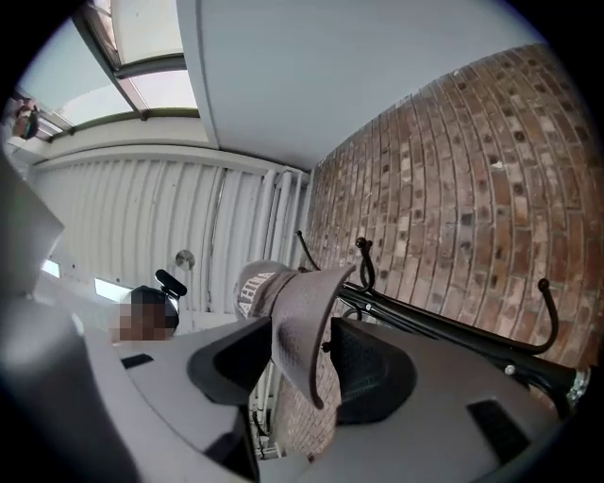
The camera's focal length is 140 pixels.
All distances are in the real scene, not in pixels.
The spot at pixel x=312, y=235 and the spot at pixel x=330, y=370 are 111.1 cm apart.
From the camera's viewpoint, the closer of the spot at pixel x=312, y=235 and the spot at pixel x=362, y=149 is the spot at pixel x=362, y=149.
The estimated depth of the spot at pixel x=226, y=203 from the camera is 156.2 cm.
